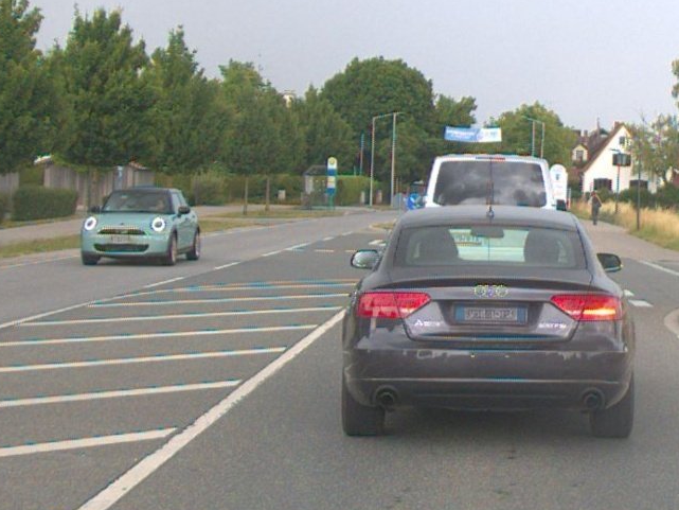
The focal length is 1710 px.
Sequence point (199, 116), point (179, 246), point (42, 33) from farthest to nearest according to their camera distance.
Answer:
point (199, 116) > point (42, 33) > point (179, 246)

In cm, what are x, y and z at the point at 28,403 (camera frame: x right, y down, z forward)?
(-218, 99, 1251)

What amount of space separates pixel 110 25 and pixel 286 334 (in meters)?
40.0

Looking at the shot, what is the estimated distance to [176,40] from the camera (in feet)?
227

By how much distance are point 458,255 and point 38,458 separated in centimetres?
261

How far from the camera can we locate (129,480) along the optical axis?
920 centimetres

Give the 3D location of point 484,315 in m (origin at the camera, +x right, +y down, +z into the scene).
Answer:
(0.82, 0.32, 9.68)

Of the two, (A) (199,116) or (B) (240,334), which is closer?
(B) (240,334)

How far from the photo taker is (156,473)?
945cm

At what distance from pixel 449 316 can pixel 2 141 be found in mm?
36340

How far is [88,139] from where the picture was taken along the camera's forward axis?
5621 cm

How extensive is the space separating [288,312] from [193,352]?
17.5ft

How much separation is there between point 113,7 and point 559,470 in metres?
49.9

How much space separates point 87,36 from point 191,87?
11582mm

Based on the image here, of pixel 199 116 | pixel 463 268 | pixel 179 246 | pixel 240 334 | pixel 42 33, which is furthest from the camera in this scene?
pixel 199 116

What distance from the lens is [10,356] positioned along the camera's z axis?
1592 cm

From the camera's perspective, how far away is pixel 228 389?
13.1m

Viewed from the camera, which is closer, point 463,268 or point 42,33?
point 463,268

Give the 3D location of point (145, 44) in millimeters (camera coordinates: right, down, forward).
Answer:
(-6409, -6684, 57926)

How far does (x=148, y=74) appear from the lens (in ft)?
229

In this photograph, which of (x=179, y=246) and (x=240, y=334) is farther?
(x=179, y=246)

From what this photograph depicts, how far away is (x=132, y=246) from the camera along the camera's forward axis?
109 feet

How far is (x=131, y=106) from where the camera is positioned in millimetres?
56445
